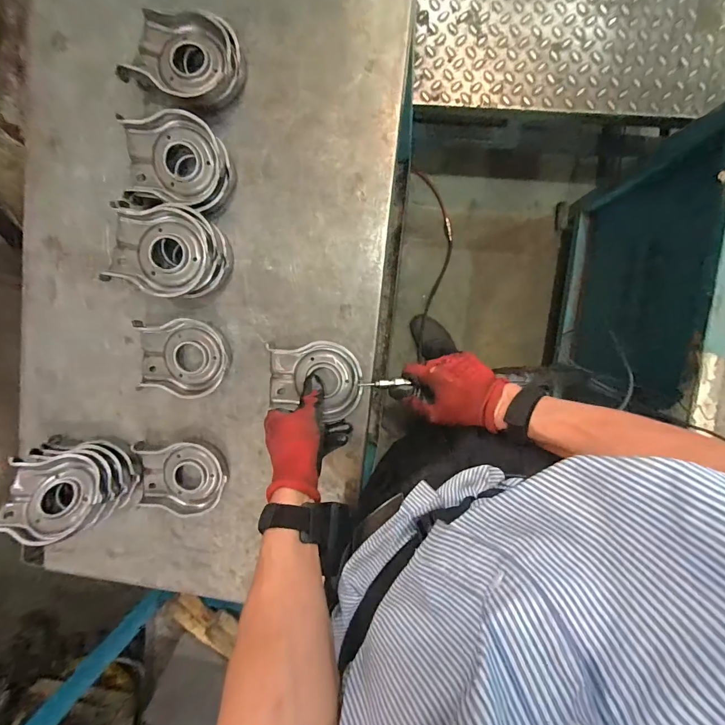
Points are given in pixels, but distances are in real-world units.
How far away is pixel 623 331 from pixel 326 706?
0.877 metres

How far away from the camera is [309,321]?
1.606ft

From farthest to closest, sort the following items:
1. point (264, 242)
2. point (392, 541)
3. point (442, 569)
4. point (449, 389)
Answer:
point (264, 242)
point (449, 389)
point (392, 541)
point (442, 569)

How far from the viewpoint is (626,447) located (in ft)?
1.043

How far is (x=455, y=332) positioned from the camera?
119.9 cm

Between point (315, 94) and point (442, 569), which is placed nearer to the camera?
point (442, 569)

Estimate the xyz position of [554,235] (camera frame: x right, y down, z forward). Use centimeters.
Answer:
(59.4, -39.3, 111.7)

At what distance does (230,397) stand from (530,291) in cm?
99.4

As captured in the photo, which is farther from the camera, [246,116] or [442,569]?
[246,116]

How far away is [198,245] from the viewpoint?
0.457 m

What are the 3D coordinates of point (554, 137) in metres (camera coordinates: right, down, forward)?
(0.553, -0.649, 1.030)

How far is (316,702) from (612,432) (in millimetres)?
315

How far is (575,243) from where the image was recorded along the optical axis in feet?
3.344

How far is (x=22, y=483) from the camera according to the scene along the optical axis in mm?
490

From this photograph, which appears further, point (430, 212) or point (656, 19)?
point (430, 212)

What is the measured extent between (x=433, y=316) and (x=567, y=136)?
0.636m

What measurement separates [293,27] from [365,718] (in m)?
0.699

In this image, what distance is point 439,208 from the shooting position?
1161 millimetres

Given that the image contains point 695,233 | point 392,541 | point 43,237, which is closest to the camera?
point 392,541

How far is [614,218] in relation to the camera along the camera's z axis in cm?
86.0

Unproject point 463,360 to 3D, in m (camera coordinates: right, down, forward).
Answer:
(0.123, -0.002, 0.445)

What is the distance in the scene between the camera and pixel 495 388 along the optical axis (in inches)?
16.85

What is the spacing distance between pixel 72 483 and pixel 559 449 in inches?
23.41
